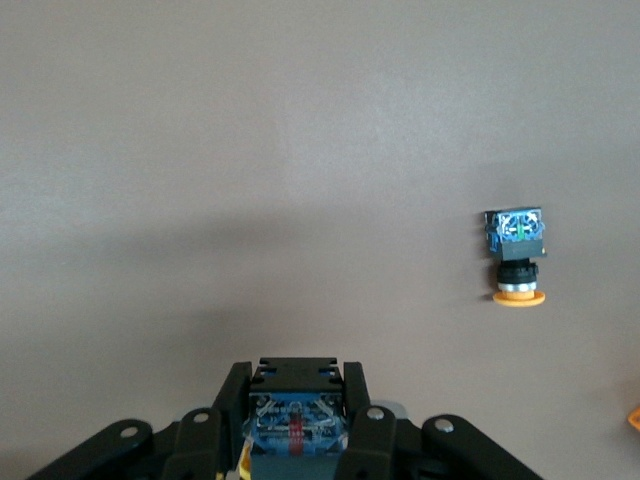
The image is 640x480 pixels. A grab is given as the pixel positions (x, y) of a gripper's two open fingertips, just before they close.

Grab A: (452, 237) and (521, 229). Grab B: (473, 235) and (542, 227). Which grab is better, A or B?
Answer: B

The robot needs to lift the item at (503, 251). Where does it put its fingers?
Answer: [[505, 183], [508, 278]]

